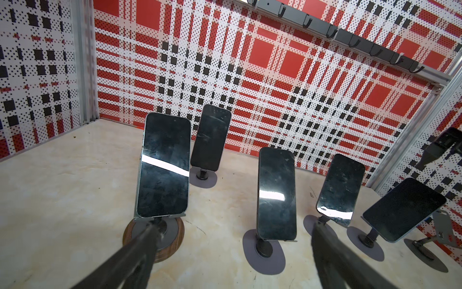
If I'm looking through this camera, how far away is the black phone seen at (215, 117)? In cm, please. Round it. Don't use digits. Thirty-nine centimetres.
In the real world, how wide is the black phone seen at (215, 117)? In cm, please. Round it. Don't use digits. Seven centimetres.
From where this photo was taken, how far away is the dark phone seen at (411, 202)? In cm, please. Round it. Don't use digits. Thirty-seven centimetres.
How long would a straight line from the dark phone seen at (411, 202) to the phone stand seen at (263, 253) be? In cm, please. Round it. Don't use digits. Thirty-six centimetres.
